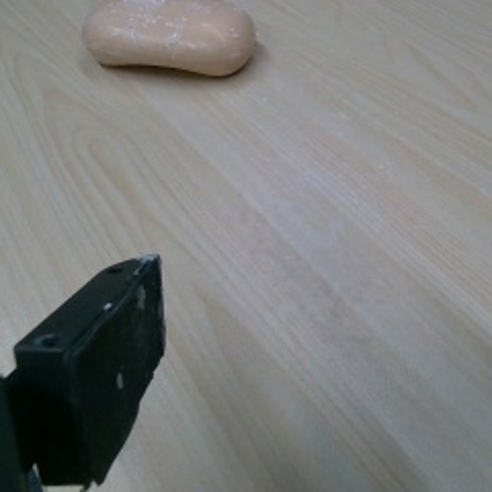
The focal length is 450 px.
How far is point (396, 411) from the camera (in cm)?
13.9
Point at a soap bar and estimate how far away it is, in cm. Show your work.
Pixel: (187, 35)
Opposite edges: (83, 37), (255, 37)
Apparent size = 255 - 83 = 172 px
Real size ≈ 8.9 cm
Depth = focal length × real size / apparent size = 450 × 8.9 / 172 = 23.3 cm
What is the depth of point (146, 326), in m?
0.087
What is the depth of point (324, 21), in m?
0.278
